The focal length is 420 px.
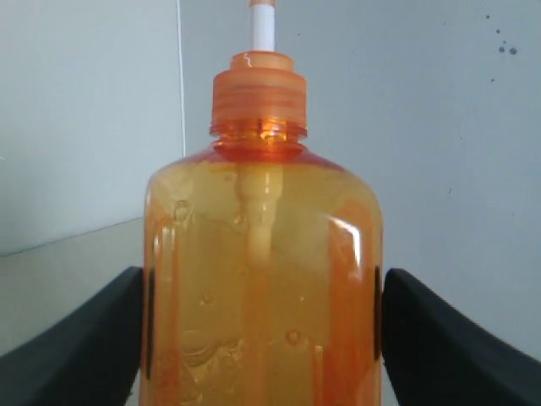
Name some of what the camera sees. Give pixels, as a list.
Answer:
- bottle (263,288)

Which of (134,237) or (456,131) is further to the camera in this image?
(134,237)

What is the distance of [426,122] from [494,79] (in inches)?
2.94

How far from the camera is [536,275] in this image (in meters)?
0.39

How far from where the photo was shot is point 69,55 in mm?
616

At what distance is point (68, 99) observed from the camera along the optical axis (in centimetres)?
63.7

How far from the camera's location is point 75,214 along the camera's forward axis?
705mm

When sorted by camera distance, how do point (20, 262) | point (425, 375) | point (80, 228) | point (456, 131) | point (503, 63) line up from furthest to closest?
point (80, 228) > point (20, 262) > point (456, 131) > point (503, 63) > point (425, 375)

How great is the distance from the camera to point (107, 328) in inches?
3.27

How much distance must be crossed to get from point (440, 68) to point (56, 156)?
1.833 feet

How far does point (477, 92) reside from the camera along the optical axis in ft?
1.28

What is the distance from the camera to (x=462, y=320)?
0.08 metres

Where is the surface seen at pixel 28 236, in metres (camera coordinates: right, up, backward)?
(-0.380, -0.081, -0.663)

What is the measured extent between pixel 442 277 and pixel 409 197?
9.6cm

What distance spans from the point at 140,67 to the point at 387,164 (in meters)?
0.45

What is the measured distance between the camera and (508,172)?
0.39 meters

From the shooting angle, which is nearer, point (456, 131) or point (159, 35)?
point (456, 131)

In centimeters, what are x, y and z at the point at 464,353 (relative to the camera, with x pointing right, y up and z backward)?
(3.4, -2.9, -7.3)
